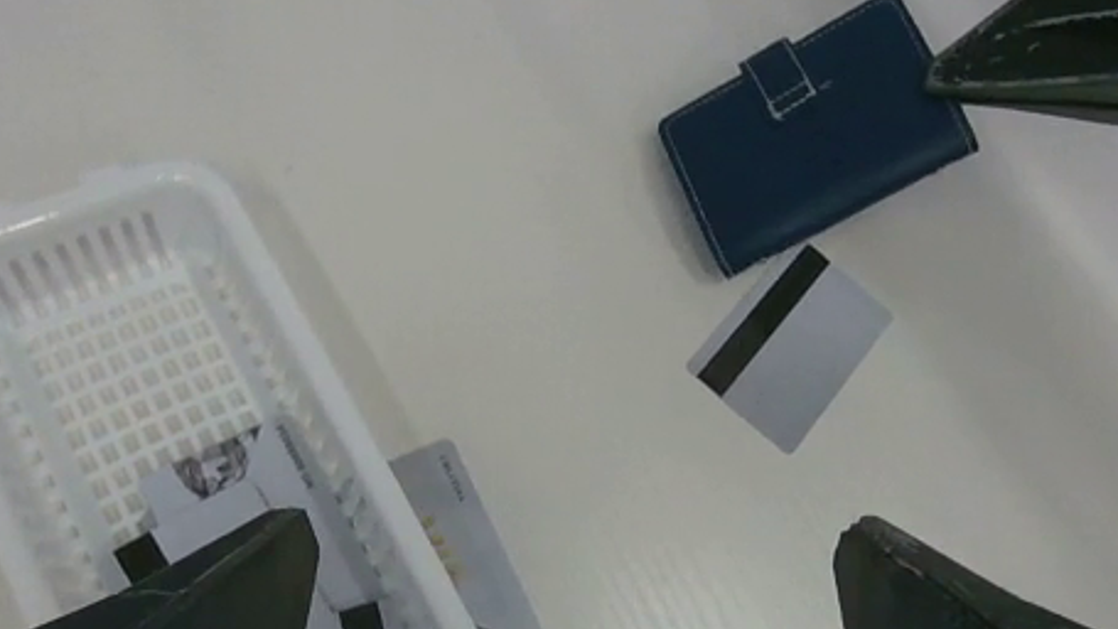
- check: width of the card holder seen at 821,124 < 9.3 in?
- Yes.
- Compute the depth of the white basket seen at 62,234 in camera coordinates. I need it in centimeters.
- The depth is 30.9 cm.
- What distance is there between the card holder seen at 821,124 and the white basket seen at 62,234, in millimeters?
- The distance is about 274 mm.
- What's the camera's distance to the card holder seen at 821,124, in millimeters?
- Depth: 368 mm.
